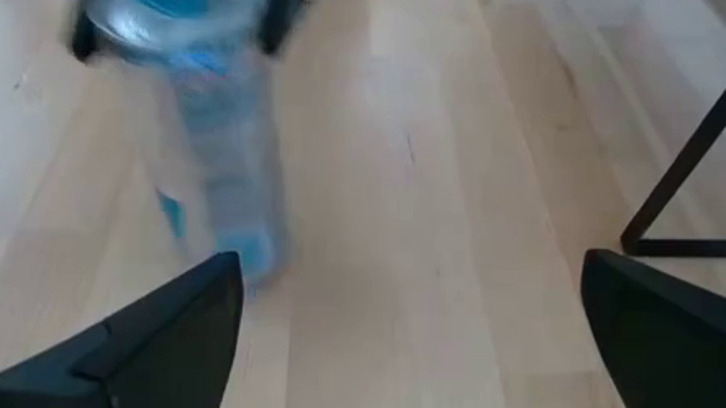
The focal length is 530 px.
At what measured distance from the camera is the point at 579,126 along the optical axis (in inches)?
13.67

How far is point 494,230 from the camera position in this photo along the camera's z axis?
28.8cm

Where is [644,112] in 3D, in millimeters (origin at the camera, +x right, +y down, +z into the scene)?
(192, -63, 362)

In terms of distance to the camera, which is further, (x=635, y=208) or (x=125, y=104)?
(x=125, y=104)

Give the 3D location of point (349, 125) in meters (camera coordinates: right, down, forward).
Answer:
(-0.008, -0.049, 0.334)

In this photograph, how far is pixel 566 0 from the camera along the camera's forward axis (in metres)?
0.452

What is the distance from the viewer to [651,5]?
45.7 cm

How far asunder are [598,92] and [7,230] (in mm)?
371

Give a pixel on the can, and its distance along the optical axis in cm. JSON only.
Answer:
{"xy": [205, 143], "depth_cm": 17.5}

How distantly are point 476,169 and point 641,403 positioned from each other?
0.765 feet

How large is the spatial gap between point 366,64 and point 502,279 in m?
0.185

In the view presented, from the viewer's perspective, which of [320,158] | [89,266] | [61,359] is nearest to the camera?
[61,359]

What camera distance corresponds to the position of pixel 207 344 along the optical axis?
0.088m

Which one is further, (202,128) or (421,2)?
(421,2)

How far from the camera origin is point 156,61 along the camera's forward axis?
0.148m

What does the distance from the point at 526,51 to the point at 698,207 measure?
0.163 metres

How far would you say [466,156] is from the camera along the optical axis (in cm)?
32.2

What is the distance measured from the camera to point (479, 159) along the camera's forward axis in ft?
1.056
